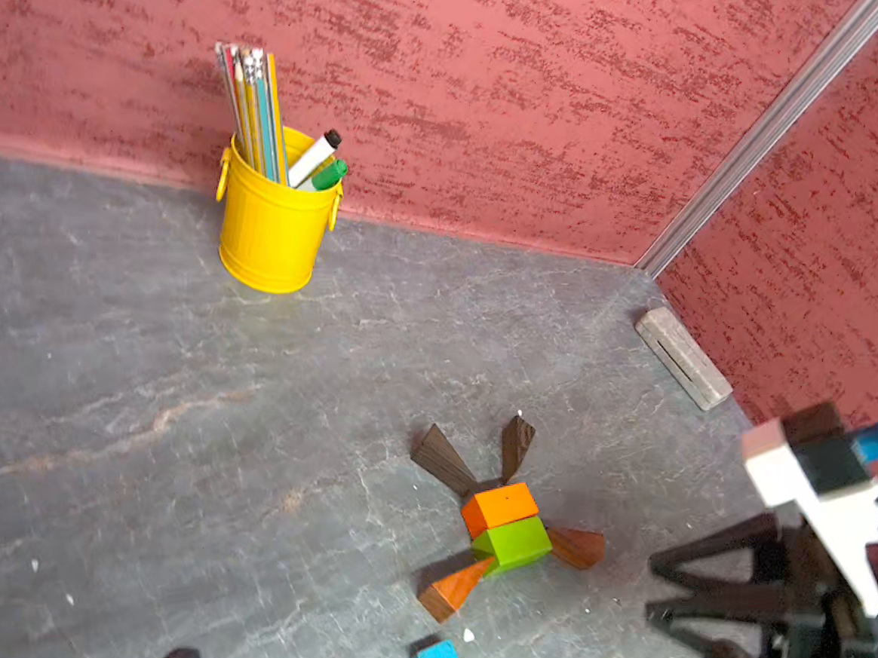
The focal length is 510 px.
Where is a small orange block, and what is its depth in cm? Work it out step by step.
Position in the image: (501, 506)
Edges: (464, 520), (531, 495)
Size in pixels = √((531 − 464)² + (520 − 495)²) = 72 px
True size ≈ 6.6 cm
Distance = focal length × true size ÷ size in pixels = 510 × 6.6 ÷ 72 = 46.8 cm
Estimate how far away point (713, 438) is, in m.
0.722
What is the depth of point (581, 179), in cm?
76.2
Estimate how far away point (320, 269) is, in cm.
56.0
